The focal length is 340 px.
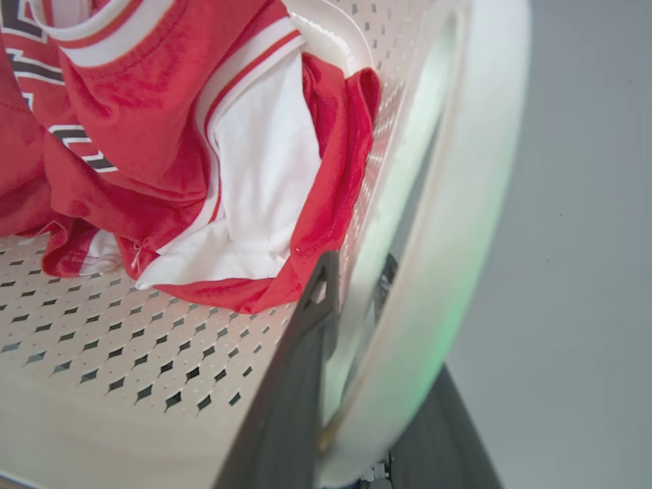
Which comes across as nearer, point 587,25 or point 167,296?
point 167,296

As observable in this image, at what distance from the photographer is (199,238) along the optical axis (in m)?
0.22

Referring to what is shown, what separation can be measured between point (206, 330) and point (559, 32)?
1.499 feet

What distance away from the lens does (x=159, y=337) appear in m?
0.20

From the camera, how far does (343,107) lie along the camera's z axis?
204 millimetres

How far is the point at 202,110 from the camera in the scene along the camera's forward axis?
19.7cm

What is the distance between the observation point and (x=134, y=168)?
184 mm

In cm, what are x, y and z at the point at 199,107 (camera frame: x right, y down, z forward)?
(-7.3, -7.9, 19.6)

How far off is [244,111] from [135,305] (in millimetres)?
139

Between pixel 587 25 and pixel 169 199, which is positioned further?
pixel 587 25

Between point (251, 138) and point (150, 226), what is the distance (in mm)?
88

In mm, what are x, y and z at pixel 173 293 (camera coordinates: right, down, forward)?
(-100, 32, 225)

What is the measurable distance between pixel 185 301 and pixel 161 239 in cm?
4.4

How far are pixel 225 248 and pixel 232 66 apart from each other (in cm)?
10.9

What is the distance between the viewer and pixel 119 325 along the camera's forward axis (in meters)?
0.21

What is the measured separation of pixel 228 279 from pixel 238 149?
8.4 cm

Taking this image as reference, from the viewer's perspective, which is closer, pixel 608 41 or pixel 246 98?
pixel 246 98

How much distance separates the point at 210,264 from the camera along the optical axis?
22.2cm

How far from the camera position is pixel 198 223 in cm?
22.3

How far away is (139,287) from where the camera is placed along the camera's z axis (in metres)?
0.22

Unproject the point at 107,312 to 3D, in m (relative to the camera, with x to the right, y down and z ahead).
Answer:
(-0.134, 0.042, 0.211)
